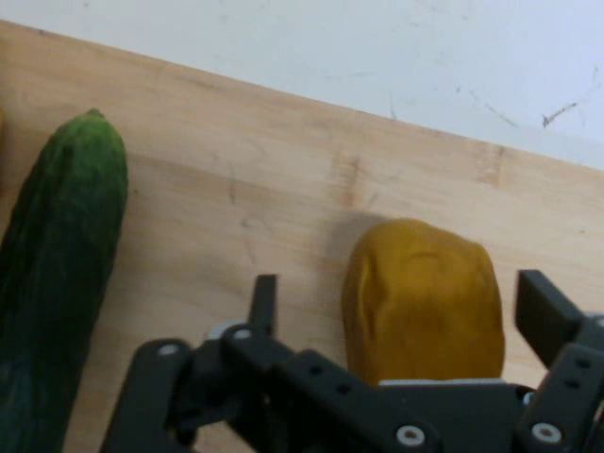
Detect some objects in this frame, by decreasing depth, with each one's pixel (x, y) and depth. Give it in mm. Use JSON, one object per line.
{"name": "wooden cutting board", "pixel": [232, 182], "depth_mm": 246}
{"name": "yellow potato", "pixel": [421, 300], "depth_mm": 208}
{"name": "green cucumber", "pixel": [58, 248], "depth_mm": 201}

